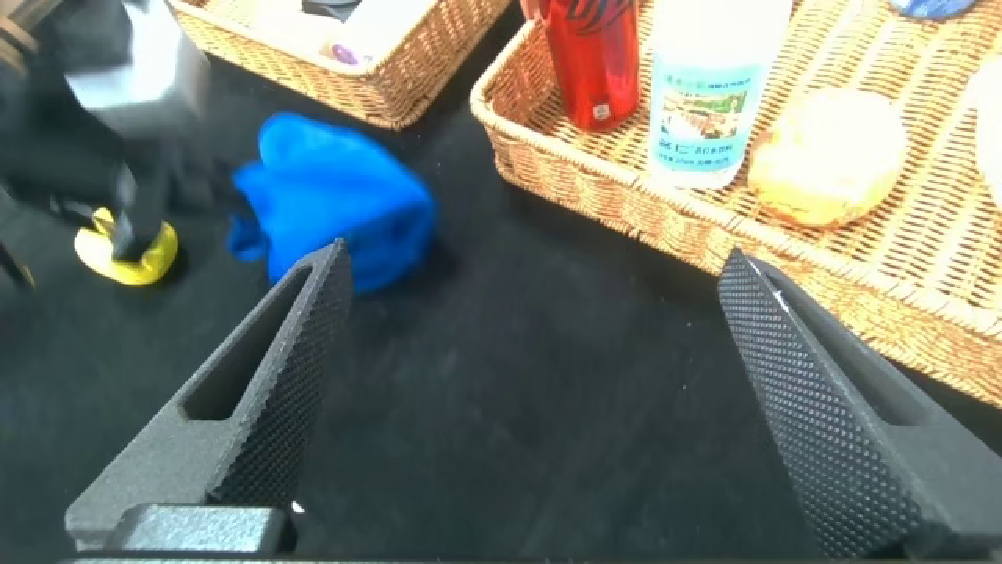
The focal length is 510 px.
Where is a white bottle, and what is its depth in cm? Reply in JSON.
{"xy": [717, 36], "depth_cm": 23.2}
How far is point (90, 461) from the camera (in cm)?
37.8
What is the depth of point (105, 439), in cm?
38.3
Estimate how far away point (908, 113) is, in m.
0.331
